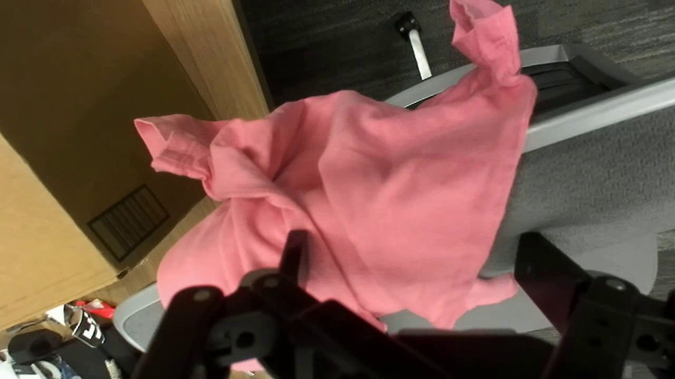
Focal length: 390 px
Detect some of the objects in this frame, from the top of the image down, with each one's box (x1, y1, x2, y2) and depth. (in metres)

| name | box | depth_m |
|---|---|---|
| cardboard box | [0, 0, 211, 328] | 0.284 |
| pink cloth | [136, 0, 536, 328] | 0.141 |
| gray office chair | [113, 45, 675, 351] | 0.134 |

